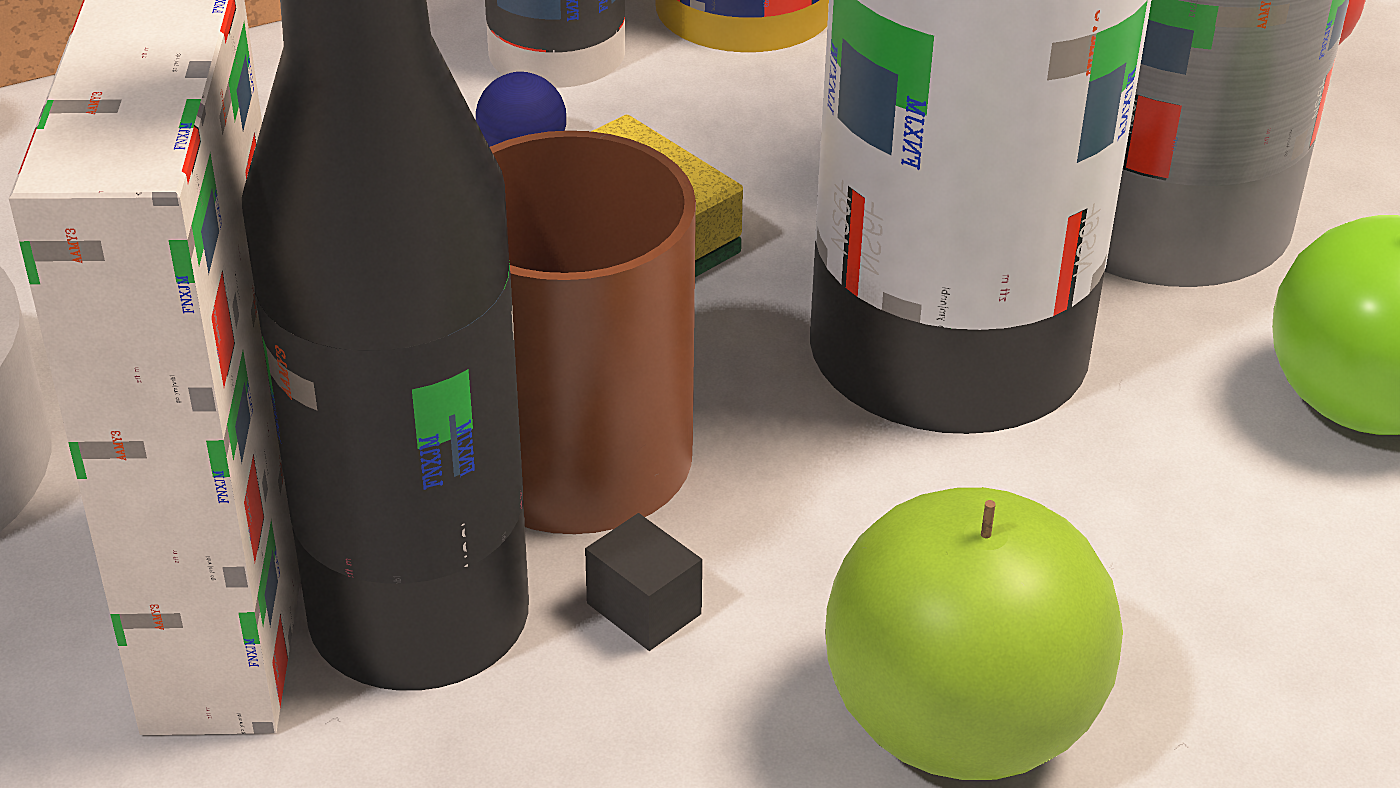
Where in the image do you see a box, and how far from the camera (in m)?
(165, 353), 0.459 m

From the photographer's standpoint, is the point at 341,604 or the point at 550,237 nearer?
the point at 341,604

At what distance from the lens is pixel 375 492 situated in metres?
0.508

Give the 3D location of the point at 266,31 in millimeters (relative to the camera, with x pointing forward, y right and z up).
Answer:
(804, -164, 138)

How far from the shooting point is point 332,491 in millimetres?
511

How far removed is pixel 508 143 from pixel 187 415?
0.494 feet

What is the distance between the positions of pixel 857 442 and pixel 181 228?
9.88 inches

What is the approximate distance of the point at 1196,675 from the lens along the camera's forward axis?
56.1cm

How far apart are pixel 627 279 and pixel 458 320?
0.073 meters

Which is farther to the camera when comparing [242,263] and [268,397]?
[268,397]

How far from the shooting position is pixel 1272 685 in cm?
55.9

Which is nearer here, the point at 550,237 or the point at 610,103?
the point at 550,237

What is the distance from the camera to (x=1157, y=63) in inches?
25.21

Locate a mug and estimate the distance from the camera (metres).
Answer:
[600,325], 0.552 metres

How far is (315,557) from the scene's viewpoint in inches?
21.00

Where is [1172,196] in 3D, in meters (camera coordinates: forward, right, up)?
(0.667, 0.149, 0.062)

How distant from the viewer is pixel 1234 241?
0.680 m

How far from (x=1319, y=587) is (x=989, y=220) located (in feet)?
0.449

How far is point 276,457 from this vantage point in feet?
1.791
